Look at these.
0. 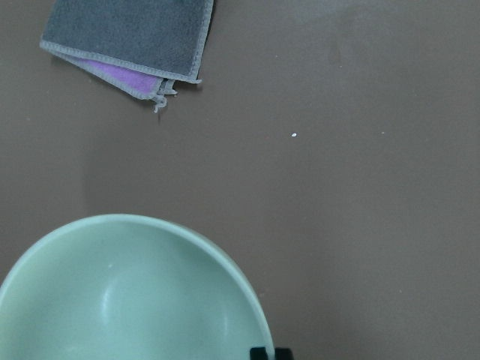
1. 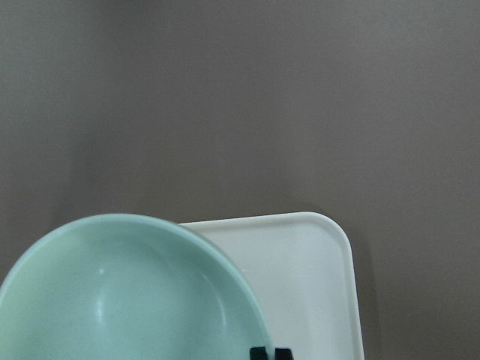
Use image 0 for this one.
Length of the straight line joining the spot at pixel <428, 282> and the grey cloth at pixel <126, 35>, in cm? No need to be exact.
29
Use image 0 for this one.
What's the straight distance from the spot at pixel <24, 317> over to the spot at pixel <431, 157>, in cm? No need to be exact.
27
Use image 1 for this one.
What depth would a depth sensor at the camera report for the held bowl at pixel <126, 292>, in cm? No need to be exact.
20
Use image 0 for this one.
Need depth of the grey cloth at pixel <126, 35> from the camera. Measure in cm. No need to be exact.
27
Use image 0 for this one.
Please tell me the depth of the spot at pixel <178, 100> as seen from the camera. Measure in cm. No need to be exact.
27
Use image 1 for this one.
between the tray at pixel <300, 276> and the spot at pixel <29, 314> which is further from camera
tray at pixel <300, 276>
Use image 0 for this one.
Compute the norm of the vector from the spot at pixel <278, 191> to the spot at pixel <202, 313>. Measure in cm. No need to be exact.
11
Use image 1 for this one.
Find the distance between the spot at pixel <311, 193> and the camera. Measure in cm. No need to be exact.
30
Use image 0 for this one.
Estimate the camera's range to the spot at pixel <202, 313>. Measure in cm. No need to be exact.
20
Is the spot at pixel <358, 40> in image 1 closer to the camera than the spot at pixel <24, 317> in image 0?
Nope
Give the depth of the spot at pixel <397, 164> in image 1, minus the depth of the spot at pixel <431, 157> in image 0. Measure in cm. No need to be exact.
4
